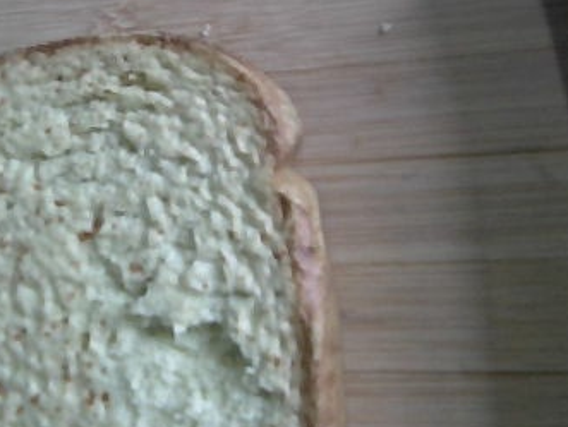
Input: If I'm looking through this camera, how far away is pixel [40, 172], in cm? Just the number.
Output: 17.2
Input: Pixel [81, 179] and pixel [421, 240]: distance, in cm? Just the number.
Output: 7.5
Input: Depth reading at pixel [421, 71], in cm? Just the number.
Output: 17.8
